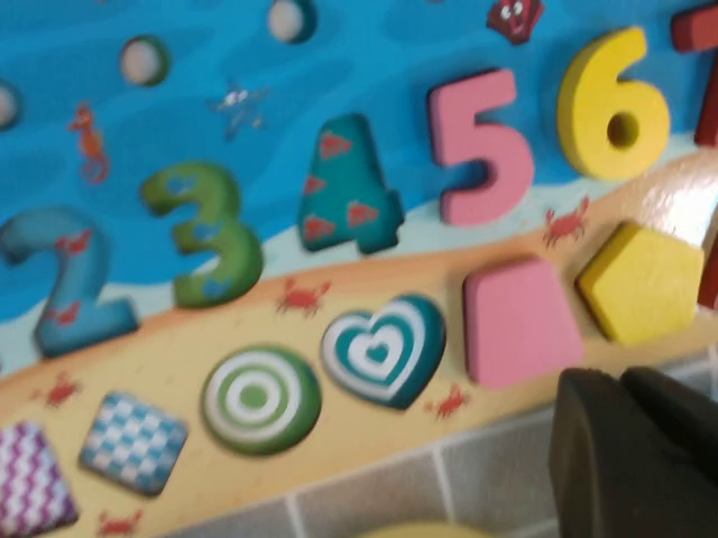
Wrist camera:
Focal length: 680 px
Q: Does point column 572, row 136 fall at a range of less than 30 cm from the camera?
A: Yes.
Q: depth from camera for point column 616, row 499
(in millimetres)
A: 71
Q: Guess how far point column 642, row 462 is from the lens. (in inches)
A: 3.1
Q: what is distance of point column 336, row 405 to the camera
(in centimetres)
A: 20.2
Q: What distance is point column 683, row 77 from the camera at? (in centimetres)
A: 19.4
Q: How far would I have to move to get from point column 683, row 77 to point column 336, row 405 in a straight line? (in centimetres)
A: 13.7
